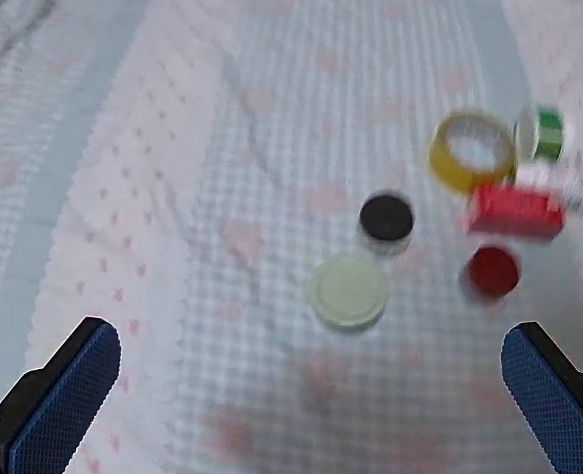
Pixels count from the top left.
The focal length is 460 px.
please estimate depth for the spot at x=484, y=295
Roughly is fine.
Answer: 16 inches, roughly.
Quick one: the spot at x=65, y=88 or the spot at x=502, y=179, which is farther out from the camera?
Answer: My answer is the spot at x=65, y=88.
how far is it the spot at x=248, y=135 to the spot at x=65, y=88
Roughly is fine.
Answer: 12 inches
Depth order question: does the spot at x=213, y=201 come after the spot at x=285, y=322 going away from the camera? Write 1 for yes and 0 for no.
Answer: 1
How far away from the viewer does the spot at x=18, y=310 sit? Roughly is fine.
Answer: 17 inches, roughly.
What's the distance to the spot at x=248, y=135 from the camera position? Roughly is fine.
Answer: It's 21 inches away.
